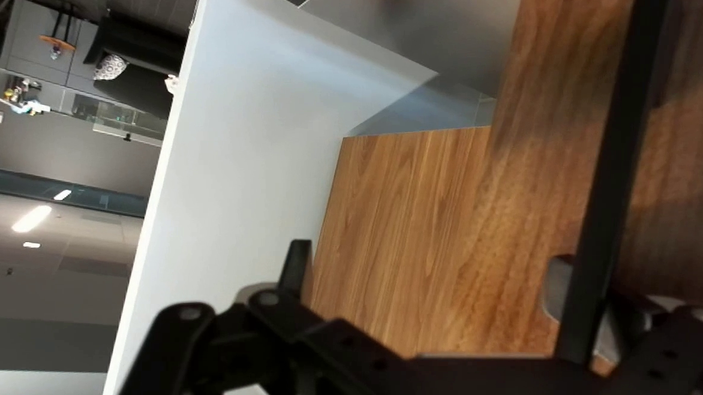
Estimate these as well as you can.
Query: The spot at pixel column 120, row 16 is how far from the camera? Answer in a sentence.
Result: The spot at pixel column 120, row 16 lies at roughly 5184 mm from the camera.
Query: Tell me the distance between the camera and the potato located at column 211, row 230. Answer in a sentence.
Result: This photo doesn't show any potato.
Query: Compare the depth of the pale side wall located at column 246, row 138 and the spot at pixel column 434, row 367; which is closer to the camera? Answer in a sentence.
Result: Comparing the pale side wall located at column 246, row 138 and the spot at pixel column 434, row 367, the smaller distance from the camera belongs to the spot at pixel column 434, row 367.
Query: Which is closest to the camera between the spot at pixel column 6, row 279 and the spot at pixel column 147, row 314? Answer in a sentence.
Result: For the spot at pixel column 6, row 279 versus the spot at pixel column 147, row 314, closer to the camera is the spot at pixel column 147, row 314.
